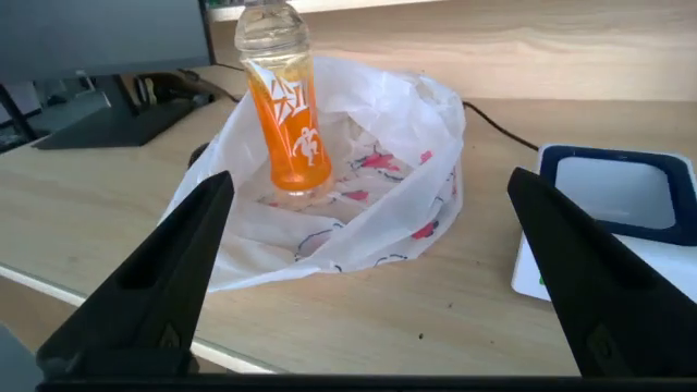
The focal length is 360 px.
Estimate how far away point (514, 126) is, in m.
0.496
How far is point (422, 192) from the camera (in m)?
0.324
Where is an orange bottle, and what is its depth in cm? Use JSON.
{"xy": [272, 38], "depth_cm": 31.0}
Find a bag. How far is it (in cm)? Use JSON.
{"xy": [390, 114], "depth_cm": 46.9}
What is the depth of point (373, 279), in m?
0.295
